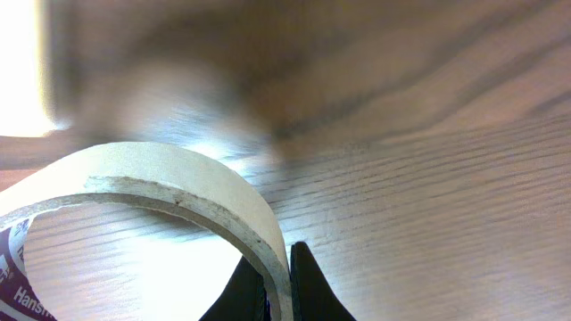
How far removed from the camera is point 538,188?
0.467 ft

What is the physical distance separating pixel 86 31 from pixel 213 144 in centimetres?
6.2

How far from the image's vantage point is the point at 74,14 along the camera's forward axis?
0.338 ft

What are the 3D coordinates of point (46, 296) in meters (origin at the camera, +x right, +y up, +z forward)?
(-0.121, -0.071, 0.147)

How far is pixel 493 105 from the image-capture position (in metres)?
0.12

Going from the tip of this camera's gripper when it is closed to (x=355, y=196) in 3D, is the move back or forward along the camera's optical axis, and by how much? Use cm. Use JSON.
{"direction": "forward", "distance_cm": 4.3}

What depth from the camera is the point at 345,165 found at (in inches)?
5.16

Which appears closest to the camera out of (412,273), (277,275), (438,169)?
(277,275)

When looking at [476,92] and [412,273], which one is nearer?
[476,92]

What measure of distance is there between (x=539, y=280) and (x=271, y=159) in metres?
0.17

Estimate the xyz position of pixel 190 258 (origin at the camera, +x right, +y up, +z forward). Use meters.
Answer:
(-0.046, -0.049, 0.144)

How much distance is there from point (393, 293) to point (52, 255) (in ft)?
0.58

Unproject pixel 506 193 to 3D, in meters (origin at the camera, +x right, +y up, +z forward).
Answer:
(0.111, -0.017, 0.142)

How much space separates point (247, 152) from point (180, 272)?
0.07m

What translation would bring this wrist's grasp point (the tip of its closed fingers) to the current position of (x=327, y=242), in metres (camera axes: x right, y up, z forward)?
(0.023, -0.007, 0.051)

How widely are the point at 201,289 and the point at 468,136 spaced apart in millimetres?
151

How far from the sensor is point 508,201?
0.14m

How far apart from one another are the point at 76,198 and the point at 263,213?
0.04m

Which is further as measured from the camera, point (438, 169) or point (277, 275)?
point (438, 169)

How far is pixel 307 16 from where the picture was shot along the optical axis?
0.11 m

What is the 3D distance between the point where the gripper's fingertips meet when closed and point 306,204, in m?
0.05

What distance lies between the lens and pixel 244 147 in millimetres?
125

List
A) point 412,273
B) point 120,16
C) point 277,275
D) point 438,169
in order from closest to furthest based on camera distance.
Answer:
1. point 277,275
2. point 120,16
3. point 438,169
4. point 412,273

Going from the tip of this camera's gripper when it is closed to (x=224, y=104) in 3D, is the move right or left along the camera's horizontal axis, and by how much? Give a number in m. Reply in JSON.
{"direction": "left", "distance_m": 0.024}

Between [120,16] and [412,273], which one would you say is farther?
[412,273]

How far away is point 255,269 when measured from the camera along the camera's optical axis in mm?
72

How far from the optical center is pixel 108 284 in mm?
147
